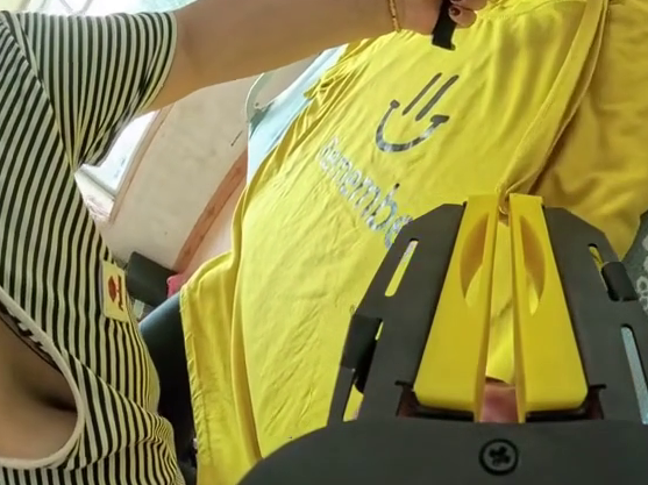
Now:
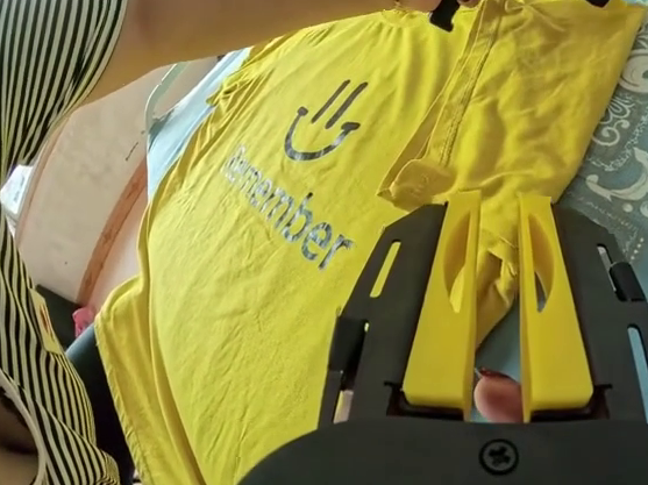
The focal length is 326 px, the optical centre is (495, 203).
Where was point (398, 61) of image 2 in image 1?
[489, 53]
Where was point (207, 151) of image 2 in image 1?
[304, 140]
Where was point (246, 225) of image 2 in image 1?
[334, 211]
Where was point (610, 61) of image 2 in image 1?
out of view
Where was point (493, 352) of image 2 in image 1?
hidden
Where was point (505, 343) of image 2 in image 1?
hidden
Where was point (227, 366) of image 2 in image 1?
[300, 346]
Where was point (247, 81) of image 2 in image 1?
[343, 76]
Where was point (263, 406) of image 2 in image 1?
[327, 389]
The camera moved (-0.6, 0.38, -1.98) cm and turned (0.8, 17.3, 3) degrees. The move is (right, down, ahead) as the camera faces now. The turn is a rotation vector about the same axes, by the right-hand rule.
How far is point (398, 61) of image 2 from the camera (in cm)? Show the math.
Match in image 1: (489, 53)
Lens distortion: too large to triangulate
Depth by eye: about 38.4 cm
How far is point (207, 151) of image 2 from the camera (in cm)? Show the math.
Match in image 1: (304, 140)
Lens distortion: too large to triangulate
Depth by eye: about 42.8 cm
